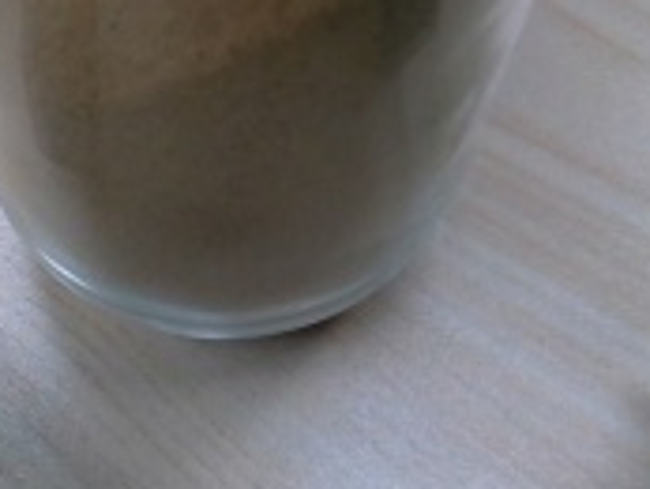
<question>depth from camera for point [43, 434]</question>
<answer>Point [43, 434] sits about 0.122 m away.</answer>
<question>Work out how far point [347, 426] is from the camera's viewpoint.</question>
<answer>0.129 m, roughly.</answer>
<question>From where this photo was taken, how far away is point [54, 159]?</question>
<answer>About 0.098 m from the camera.</answer>
